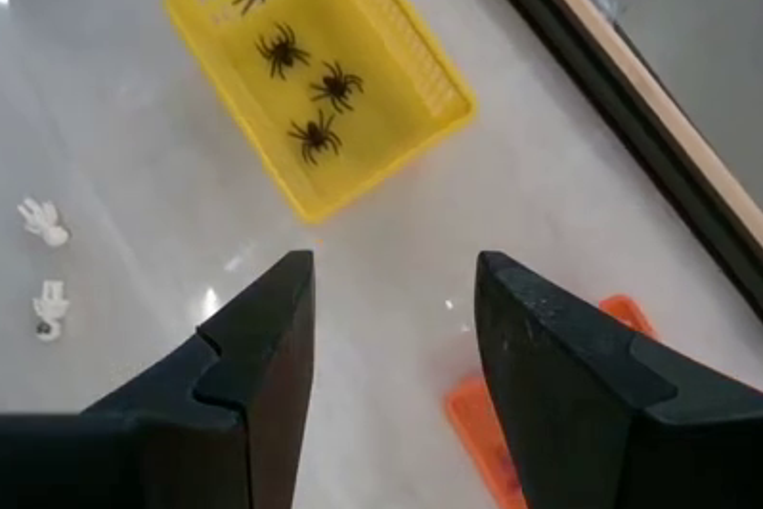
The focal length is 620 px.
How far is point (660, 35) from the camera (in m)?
1.254
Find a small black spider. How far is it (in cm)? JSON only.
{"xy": [280, 50], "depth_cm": 38.7}
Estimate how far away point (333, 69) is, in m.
0.384
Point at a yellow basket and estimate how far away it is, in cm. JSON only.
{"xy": [339, 2], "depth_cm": 38.9}
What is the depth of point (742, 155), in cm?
122.3
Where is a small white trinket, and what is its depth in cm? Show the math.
Pixel: (41, 215)
Edge pixels: (31, 200), (54, 246)
Size in the image = √((54 - 31)² + (246 - 200)²) = 51 px
True size ≈ 3.2 cm
Distance = focal length × true size / size in the image = 620 × 3.2 / 51 = 38.9 cm
